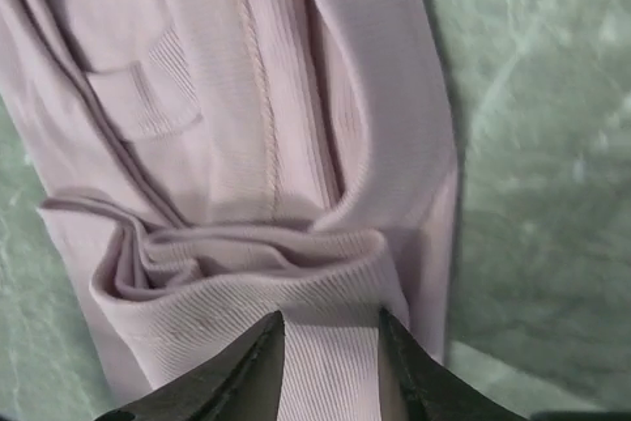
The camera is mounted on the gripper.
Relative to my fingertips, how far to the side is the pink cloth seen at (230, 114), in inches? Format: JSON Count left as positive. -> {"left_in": 1.1}
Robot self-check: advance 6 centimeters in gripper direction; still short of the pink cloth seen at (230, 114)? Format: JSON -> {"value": false}
